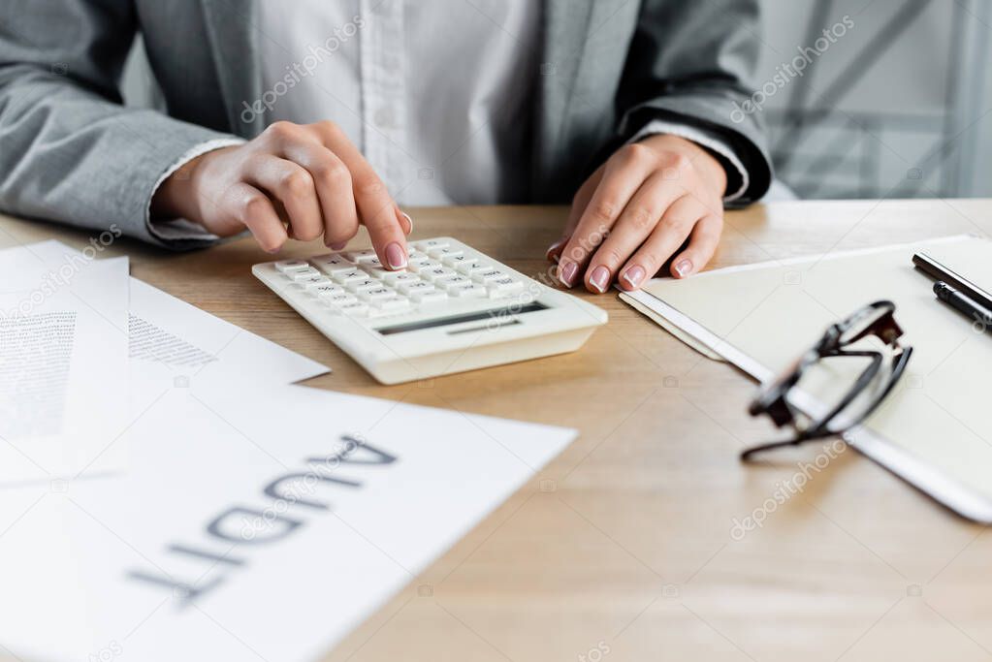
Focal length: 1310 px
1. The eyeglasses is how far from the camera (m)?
0.625 m
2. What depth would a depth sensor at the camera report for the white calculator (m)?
0.714 m
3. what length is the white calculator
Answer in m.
0.193 m
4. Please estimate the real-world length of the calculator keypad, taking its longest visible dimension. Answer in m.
0.135 m
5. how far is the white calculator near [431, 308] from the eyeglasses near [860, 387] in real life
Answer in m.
0.230 m
